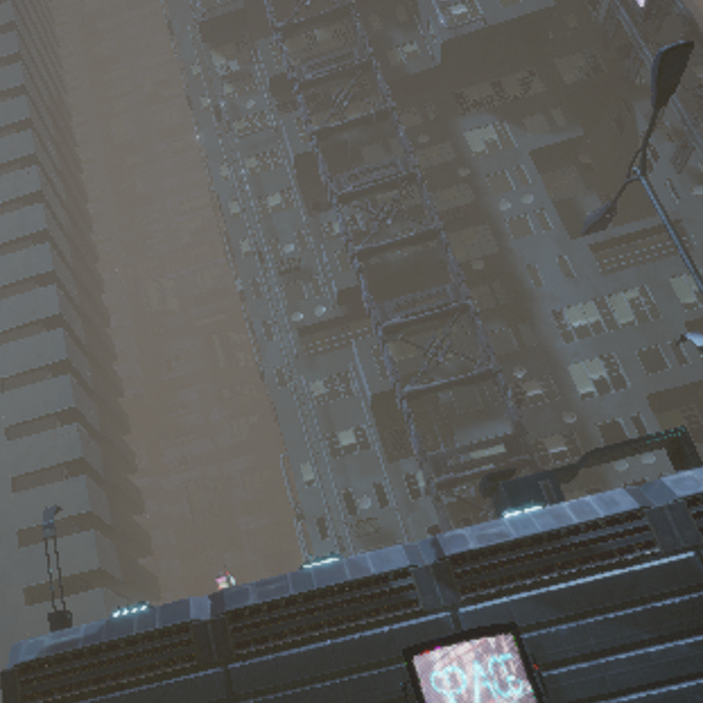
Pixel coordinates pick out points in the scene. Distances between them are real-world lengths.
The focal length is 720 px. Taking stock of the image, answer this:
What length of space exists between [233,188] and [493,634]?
3610cm

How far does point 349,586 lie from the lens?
61.1 feet

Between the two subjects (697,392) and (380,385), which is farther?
(697,392)

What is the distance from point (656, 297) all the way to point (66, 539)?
102ft

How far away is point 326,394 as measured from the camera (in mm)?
36816

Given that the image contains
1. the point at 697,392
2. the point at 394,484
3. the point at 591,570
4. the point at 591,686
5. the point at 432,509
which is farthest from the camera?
the point at 697,392

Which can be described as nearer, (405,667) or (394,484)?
(405,667)

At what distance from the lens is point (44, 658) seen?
57.6 ft

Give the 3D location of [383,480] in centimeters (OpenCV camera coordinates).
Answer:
(133, 628, 3442)

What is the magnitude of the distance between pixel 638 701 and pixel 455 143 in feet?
108

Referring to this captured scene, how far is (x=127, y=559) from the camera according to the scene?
1484 inches

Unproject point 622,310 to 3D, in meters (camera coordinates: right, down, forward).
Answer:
(12.61, -1.45, 38.62)

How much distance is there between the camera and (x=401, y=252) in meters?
38.9

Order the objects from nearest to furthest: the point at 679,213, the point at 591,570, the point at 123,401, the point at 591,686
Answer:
the point at 591,686 → the point at 591,570 → the point at 679,213 → the point at 123,401

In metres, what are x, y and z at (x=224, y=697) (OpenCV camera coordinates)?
(-3.15, 8.73, 16.78)

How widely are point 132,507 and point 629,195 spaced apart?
3473 centimetres

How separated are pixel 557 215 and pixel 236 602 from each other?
29.4 metres

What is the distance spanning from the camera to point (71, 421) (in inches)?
1488

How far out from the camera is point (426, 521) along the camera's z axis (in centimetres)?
3191

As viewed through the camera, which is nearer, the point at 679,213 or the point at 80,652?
the point at 80,652

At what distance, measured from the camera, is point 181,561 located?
6453 centimetres

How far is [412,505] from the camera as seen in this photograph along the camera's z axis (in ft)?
111

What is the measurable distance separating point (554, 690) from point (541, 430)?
19.4m
